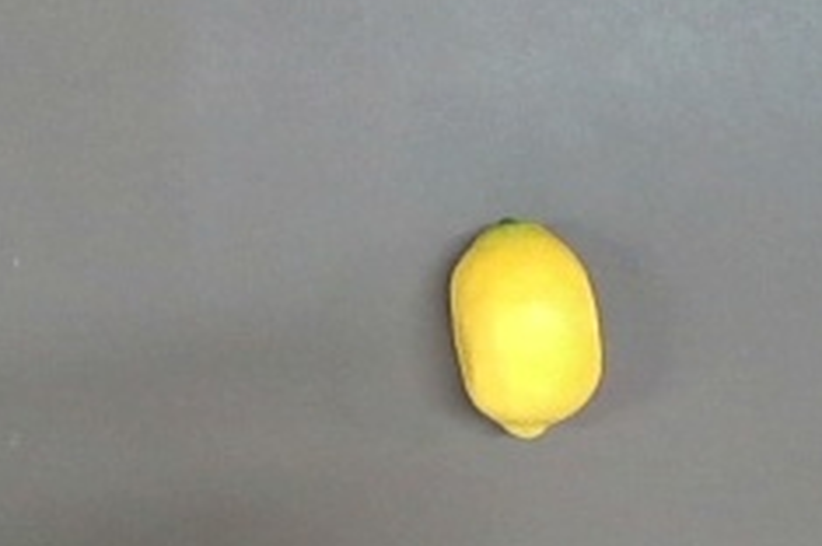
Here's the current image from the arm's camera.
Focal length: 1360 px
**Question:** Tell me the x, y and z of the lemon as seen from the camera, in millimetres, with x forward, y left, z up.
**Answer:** [554, -61, -1]

